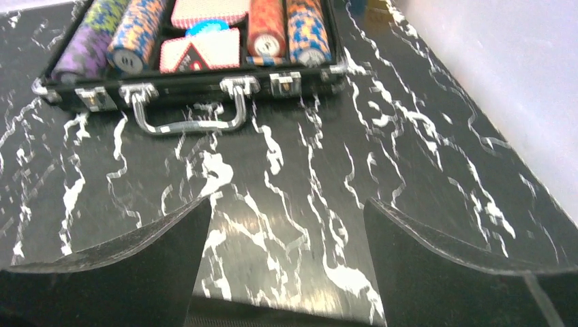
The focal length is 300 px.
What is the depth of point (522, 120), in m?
0.271
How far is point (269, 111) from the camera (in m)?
0.293
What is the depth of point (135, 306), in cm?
7.9
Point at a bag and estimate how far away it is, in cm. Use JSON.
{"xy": [141, 88], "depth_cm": 26.8}
